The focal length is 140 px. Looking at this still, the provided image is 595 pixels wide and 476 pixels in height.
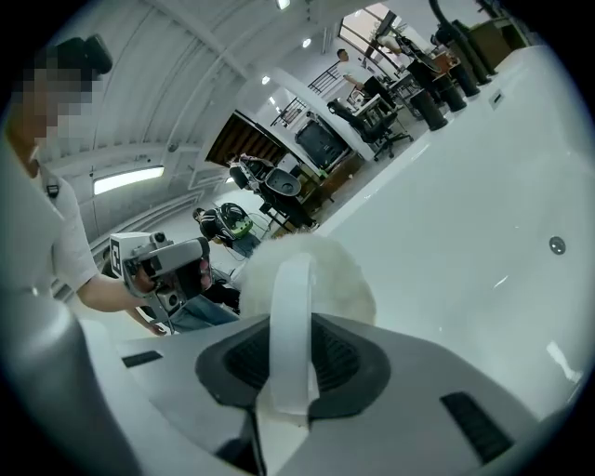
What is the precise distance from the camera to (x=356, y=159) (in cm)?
224.3

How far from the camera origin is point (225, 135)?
2545 mm

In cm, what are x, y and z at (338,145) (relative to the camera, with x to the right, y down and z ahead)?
(81.8, -197.9, 240.7)

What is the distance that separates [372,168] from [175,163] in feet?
11.996

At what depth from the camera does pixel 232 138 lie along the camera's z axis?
2.715 metres

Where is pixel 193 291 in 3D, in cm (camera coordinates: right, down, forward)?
(-16.5, 7.3, 19.2)

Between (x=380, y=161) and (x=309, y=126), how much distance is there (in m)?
1.554

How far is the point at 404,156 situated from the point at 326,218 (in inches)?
74.71

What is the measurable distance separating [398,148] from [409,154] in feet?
7.001

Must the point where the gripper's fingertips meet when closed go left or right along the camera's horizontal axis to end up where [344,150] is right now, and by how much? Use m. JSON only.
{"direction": "right", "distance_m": 0.941}

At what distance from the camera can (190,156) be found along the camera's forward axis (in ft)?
7.653

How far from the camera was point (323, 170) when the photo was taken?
100.14 inches

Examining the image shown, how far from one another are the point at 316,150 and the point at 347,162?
688 mm

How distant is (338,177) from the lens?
7.942 feet

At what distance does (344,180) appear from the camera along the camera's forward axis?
8.029ft

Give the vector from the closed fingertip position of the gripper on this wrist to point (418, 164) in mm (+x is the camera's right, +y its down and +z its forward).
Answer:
(217, -194, 74)

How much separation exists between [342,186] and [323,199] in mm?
441

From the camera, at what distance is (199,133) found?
6.766 feet

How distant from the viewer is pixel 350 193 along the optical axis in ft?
6.459

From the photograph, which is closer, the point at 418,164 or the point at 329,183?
the point at 418,164

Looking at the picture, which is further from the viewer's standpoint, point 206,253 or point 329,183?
point 329,183

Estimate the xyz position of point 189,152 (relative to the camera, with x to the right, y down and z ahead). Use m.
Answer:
(-2.274, -1.949, 2.237)

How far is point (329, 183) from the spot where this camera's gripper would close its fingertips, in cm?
274.6

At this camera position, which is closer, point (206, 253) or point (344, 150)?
point (206, 253)
